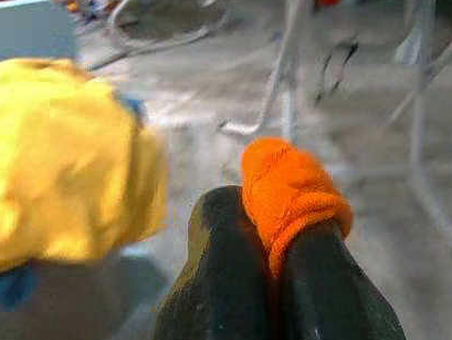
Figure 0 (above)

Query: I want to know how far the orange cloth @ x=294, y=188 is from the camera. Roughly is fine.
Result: Approximately 7 cm
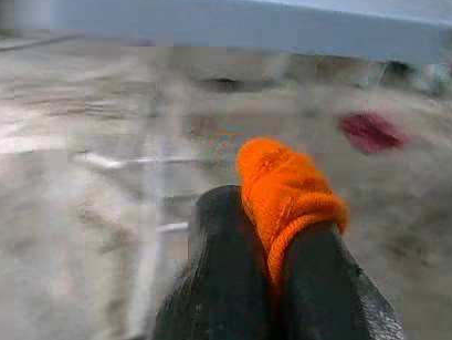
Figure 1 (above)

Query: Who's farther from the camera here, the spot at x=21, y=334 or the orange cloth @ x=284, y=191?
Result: The spot at x=21, y=334
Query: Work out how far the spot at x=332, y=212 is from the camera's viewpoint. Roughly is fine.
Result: Approximately 8 cm
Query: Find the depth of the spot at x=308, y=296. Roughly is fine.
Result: Approximately 6 cm
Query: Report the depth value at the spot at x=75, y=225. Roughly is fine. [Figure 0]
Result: Approximately 37 cm
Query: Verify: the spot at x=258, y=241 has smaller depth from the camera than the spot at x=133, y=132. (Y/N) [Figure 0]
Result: Y
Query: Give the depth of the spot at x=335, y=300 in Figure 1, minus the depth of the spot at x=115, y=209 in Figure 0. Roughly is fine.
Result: -34 cm
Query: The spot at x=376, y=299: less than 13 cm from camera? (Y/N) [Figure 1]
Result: Y
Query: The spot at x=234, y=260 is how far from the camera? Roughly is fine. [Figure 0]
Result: Approximately 7 cm
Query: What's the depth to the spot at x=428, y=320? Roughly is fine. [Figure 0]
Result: Approximately 98 cm
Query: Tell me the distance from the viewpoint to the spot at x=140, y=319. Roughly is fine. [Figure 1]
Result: Approximately 92 cm
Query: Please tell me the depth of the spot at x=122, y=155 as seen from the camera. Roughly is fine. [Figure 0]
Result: Approximately 41 cm
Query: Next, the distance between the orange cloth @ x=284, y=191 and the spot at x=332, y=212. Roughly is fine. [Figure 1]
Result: Approximately 1 cm
